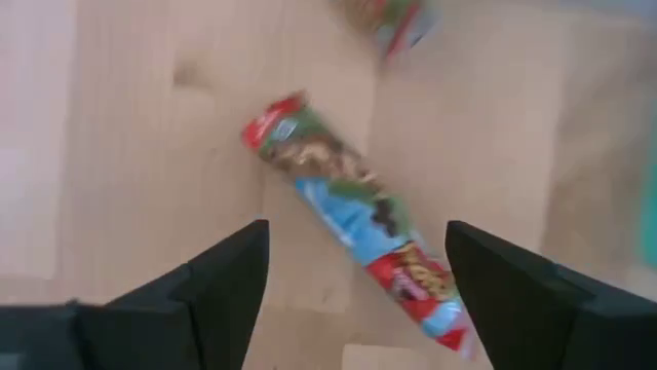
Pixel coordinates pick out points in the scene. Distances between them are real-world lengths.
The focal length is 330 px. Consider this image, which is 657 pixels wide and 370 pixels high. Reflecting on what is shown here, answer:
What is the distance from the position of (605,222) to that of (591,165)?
1.19 inches

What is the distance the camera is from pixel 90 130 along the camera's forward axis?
0.158 m

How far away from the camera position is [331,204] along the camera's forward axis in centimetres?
14.3

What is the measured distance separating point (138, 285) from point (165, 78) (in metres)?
0.101

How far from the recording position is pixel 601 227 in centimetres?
17.1

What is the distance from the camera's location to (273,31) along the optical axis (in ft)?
0.522

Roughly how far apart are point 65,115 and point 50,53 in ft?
0.095

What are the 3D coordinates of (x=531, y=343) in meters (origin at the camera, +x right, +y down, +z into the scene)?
(0.042, 0.033, 0.068)

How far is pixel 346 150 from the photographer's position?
143 millimetres

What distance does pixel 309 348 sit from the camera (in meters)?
0.168

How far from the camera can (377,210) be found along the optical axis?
0.140m

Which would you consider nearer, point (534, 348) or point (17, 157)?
point (534, 348)

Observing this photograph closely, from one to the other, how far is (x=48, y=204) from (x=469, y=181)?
205 millimetres

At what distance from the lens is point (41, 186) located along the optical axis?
6.22 inches

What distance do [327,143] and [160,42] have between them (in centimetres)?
9.5

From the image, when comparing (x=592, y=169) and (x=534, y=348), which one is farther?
(x=592, y=169)

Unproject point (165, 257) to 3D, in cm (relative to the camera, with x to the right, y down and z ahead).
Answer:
(-7.9, 3.6, 16.3)

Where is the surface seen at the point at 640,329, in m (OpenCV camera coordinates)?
(0.044, 0.020, 0.047)

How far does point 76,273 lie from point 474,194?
0.654ft

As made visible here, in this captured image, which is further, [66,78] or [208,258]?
[66,78]

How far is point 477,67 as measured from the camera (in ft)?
0.541
